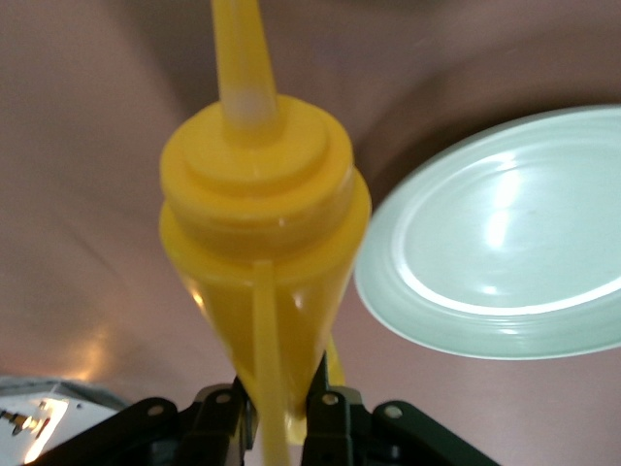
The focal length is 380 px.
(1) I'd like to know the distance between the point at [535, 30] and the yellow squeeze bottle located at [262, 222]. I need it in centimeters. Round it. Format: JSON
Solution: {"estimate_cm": 13}
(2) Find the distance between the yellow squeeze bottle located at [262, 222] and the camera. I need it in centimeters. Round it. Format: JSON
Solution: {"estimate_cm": 10}
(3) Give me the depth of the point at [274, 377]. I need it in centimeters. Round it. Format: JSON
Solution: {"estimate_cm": 9}
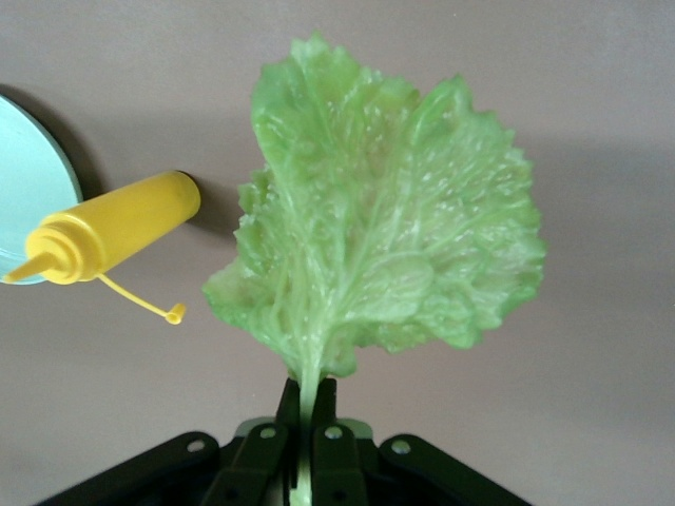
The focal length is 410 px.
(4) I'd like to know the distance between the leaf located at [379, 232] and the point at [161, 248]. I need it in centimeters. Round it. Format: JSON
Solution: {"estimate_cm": 34}
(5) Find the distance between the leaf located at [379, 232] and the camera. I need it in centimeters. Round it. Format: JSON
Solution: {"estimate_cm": 13}
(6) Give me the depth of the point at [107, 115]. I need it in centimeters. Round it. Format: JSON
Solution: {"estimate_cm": 36}
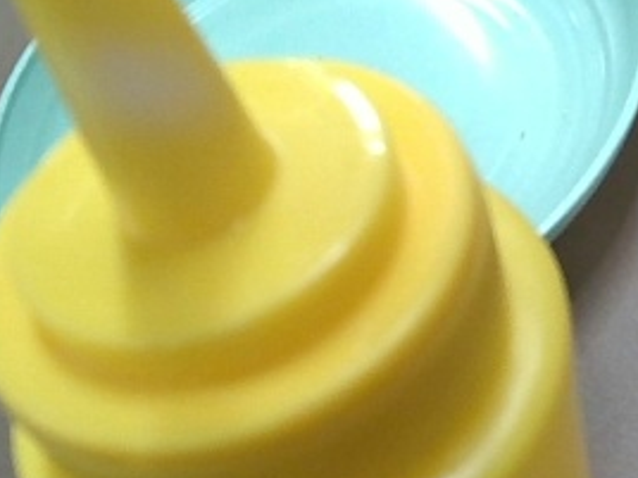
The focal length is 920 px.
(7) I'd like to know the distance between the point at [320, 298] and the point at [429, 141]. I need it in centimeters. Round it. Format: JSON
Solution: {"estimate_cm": 2}
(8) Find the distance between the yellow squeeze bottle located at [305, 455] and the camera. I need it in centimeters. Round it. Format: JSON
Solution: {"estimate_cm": 7}
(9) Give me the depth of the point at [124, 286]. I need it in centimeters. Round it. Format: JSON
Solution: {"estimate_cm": 7}
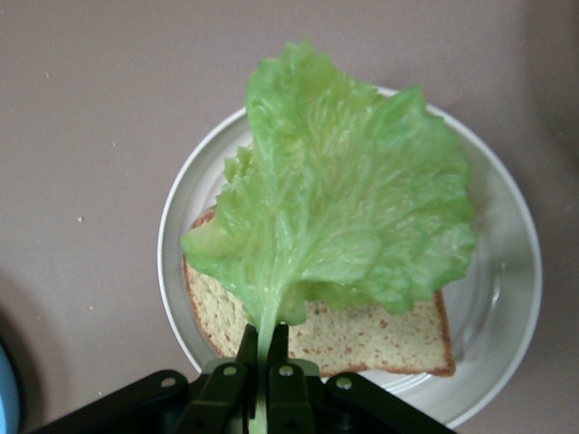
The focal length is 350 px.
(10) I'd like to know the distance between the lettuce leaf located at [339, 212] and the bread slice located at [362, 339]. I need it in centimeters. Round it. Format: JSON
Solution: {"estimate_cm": 9}
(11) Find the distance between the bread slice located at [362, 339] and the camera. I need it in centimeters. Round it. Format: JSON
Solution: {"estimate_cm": 19}
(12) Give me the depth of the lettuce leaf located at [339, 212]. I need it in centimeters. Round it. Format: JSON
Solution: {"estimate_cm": 13}
